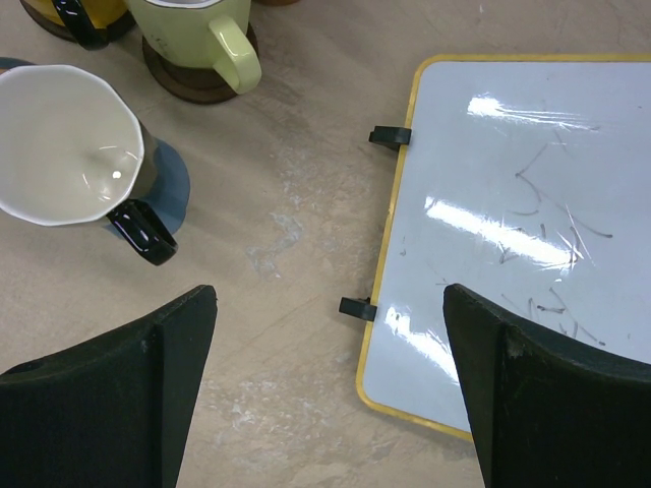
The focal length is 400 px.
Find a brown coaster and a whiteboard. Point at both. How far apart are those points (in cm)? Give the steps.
Brown coaster: pixel (195, 85), depth ≈ 31.9 cm
Whiteboard: pixel (523, 205), depth ≈ 30.0 cm
Difference in the image plane ≈ 27.2 cm
Depth difference = 31.9 − 30.0 = 1.9 cm
Total distance = √(difference in the image plane² + depth difference²) = √(27.2² + 1.9²) = 27.3 cm
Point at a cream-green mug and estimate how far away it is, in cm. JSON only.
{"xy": [193, 33], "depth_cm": 23.6}
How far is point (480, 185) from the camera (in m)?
0.312
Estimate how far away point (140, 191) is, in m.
0.249
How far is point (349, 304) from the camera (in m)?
0.328
